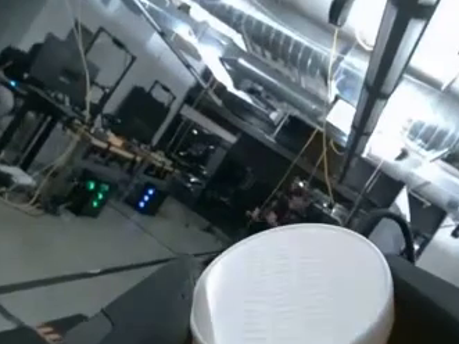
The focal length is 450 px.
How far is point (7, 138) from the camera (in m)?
4.05
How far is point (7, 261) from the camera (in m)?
2.93
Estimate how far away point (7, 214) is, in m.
3.59
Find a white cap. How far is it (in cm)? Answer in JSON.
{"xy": [294, 307], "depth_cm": 8.7}
